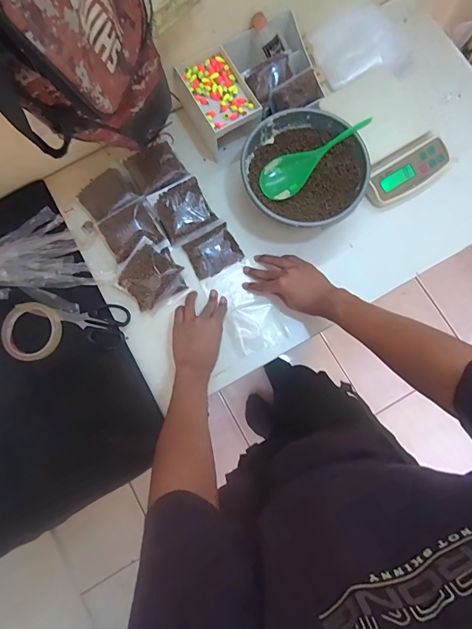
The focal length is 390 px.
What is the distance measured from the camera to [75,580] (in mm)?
1206

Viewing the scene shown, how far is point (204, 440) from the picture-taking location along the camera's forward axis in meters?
0.467

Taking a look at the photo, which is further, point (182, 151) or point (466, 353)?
point (182, 151)

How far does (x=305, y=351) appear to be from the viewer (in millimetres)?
1312

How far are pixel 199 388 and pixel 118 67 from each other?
39.9cm

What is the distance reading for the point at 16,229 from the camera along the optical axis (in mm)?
677

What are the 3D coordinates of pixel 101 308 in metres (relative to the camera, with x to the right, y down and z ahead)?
(-0.231, -0.011, 0.660)

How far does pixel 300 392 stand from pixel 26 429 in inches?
32.51

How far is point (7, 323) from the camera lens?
0.646m

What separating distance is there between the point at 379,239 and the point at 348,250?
0.055 m

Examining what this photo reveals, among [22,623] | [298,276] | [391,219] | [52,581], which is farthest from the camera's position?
[52,581]

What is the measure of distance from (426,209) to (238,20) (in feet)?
1.494

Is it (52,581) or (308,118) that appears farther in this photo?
(52,581)

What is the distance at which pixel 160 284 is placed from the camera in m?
0.644

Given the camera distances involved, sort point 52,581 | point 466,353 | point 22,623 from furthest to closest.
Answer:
point 52,581
point 22,623
point 466,353

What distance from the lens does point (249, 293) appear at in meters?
0.673

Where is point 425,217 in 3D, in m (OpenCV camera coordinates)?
(0.333, -0.171, 0.690)

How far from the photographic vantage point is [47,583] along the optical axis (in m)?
1.094

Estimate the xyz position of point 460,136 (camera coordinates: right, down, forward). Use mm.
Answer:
(405, -323, 702)

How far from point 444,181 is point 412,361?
40.8 cm

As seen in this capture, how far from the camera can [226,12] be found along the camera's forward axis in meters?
0.592

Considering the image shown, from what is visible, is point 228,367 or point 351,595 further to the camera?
point 228,367

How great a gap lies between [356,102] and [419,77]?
0.398 ft
